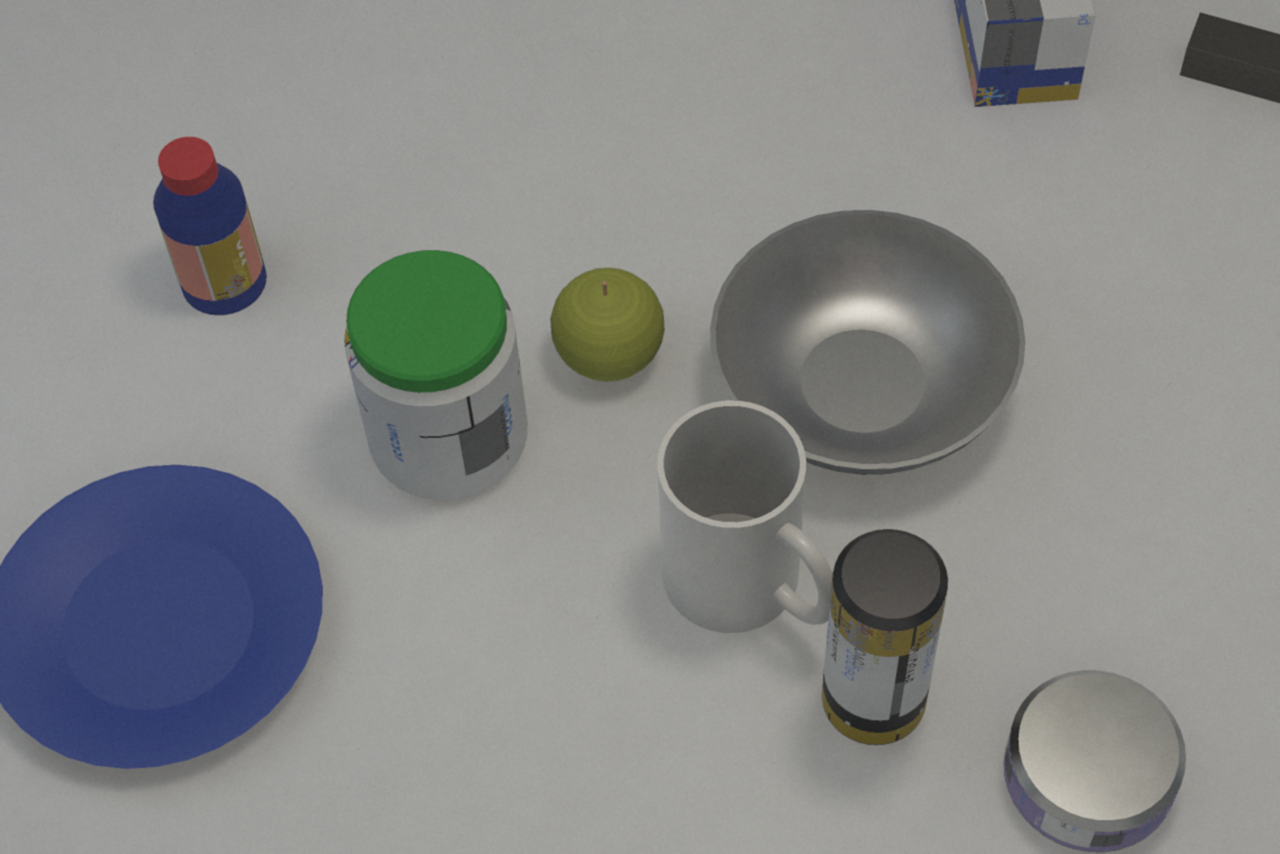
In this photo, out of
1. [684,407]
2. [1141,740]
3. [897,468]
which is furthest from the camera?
[684,407]

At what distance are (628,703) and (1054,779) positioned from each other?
0.713 ft

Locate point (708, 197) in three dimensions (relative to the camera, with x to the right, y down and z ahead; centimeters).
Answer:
(4.0, -13.4, 132.1)

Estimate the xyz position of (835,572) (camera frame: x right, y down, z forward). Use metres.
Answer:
(0.090, 0.067, 1.038)

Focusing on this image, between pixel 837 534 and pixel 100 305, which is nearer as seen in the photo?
pixel 837 534

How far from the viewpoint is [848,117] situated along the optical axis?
4.430 ft

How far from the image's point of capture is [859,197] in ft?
4.32

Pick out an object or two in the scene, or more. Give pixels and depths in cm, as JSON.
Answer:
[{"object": "jar", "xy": [436, 374], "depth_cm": 111.7}]

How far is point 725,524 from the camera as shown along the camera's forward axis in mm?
1077

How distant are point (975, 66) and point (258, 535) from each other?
505 millimetres

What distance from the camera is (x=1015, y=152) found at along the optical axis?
4.372 ft

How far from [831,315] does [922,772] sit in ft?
0.91

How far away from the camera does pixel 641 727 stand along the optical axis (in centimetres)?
114.2

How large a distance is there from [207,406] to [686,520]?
31.7 cm

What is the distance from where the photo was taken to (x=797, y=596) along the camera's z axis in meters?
1.15

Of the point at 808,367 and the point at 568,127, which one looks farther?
the point at 568,127

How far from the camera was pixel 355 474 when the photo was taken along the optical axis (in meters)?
1.23

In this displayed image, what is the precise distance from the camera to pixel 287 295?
129.2 centimetres
